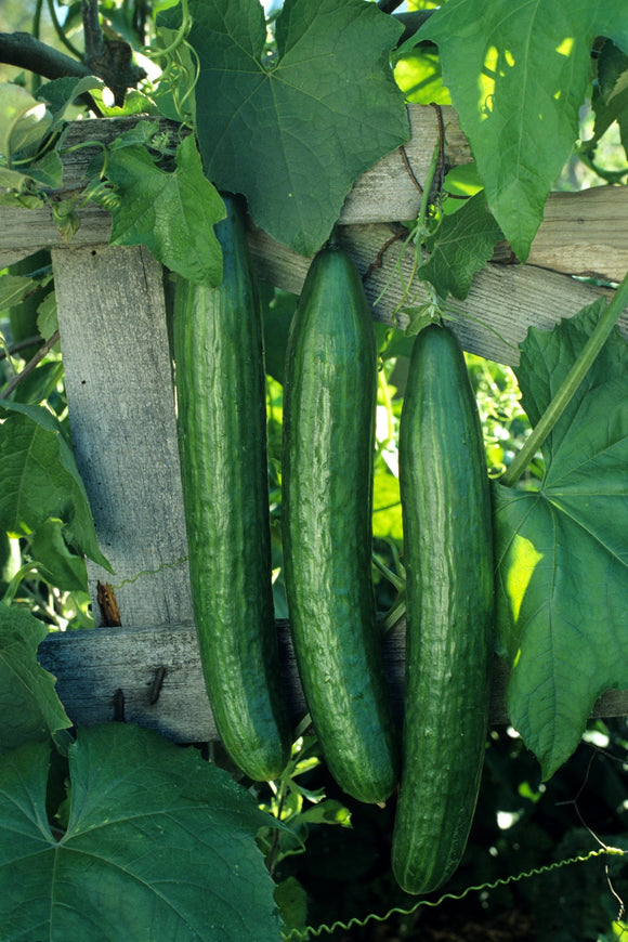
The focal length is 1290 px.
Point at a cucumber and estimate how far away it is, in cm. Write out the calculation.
Pixel: (229, 505)
Endpoints: (229, 197), (254, 777)
Size in pixels = √((254 − 229)² + (777 − 197)²) = 581 px
True size ≈ 34.6 cm
Depth = focal length × true size ÷ size in pixels = 1290 × 34.6 ÷ 581 = 76.8 cm
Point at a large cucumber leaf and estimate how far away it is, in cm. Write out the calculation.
Pixel: (167, 209)
Endpoints: (118, 142), (219, 283)
Size in pixels = √((219 − 118)² + (283 − 142)²) = 173 px
True size ≈ 9.7 cm
Depth = focal length × true size ÷ size in pixels = 1290 × 9.7 ÷ 173 = 72.3 cm
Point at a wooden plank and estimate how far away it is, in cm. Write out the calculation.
Pixel: (123, 424)
Endpoints: (101, 246), (153, 623)
Size in pixels = √((153 − 101)² + (623 − 246)²) = 381 px
True size ≈ 24.2 cm
Depth = focal length × true size ÷ size in pixels = 1290 × 24.2 ÷ 381 = 81.9 cm
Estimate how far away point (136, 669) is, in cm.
85.3
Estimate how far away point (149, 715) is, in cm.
86.0
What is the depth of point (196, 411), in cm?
75.6
